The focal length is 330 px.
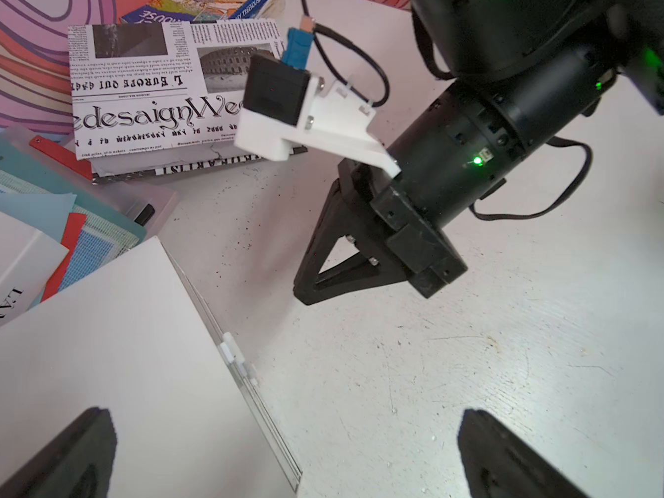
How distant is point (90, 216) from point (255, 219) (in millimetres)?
169

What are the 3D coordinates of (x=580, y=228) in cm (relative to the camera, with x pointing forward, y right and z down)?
(40.1, 27.5, -2.3)

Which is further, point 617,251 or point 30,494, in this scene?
point 617,251

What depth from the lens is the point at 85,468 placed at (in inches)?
2.85

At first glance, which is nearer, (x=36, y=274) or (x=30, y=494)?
(x=30, y=494)

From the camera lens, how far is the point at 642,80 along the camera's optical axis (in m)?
0.169

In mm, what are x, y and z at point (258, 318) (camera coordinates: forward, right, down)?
(327, -74, 64)

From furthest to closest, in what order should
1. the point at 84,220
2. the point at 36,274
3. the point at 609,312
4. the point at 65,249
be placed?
1. the point at 609,312
2. the point at 84,220
3. the point at 65,249
4. the point at 36,274

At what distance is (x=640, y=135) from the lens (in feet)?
1.556

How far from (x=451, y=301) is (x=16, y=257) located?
39.7 centimetres

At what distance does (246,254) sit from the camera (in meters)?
0.358

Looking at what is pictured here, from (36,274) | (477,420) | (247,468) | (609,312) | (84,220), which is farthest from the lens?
(609,312)

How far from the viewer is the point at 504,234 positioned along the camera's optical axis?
15.40 inches

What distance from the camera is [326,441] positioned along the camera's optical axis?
28.5 centimetres

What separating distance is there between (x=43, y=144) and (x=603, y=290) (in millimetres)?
638

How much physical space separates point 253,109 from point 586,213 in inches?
16.11

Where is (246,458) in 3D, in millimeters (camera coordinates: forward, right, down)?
(152, -40, 90)

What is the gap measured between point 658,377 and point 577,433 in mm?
98

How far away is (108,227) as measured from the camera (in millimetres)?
317

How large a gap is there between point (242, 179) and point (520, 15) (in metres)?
0.324

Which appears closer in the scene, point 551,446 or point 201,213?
point 551,446

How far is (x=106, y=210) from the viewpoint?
1.070 ft

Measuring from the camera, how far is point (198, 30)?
1.338ft
